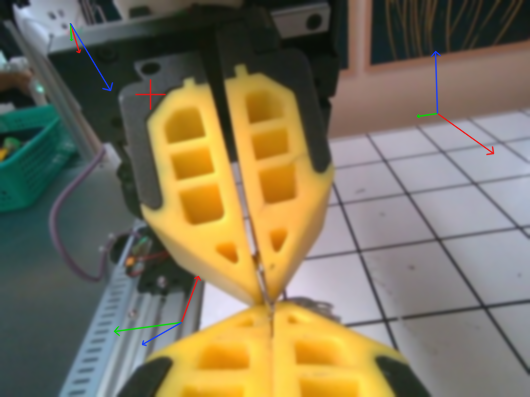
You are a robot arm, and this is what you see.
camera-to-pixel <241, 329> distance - 7.5 centimetres.
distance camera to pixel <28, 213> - 60.8 centimetres.
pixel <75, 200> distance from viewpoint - 62.0 centimetres.
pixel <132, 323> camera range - 37.8 centimetres.
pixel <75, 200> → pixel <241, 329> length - 65.2 centimetres.
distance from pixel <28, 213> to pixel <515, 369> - 74.7 centimetres.
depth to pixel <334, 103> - 69.0 centimetres.
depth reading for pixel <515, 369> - 28.0 centimetres.
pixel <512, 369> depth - 28.0 centimetres.
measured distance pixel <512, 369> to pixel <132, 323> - 38.0 centimetres.
